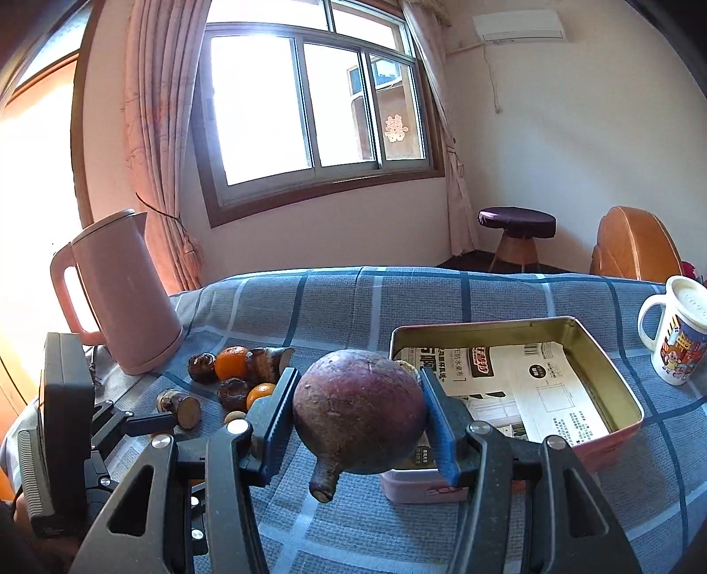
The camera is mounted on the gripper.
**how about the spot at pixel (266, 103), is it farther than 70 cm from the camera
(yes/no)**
yes

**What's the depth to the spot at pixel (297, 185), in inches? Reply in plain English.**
Along the camera's viewing axis, the spot at pixel (297, 185) is 50.1 in out.

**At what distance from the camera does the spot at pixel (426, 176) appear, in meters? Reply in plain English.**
The spot at pixel (426, 176) sits 1.868 m from the camera.

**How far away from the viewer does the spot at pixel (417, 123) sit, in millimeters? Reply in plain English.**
From the viewpoint of this photo, the spot at pixel (417, 123) is 1785 mm away.

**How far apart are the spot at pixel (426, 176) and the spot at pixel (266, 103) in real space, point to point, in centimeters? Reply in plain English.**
The segment joining the spot at pixel (426, 176) and the spot at pixel (266, 103) has a length of 129.1 cm.

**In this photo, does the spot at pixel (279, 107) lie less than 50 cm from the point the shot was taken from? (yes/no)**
no

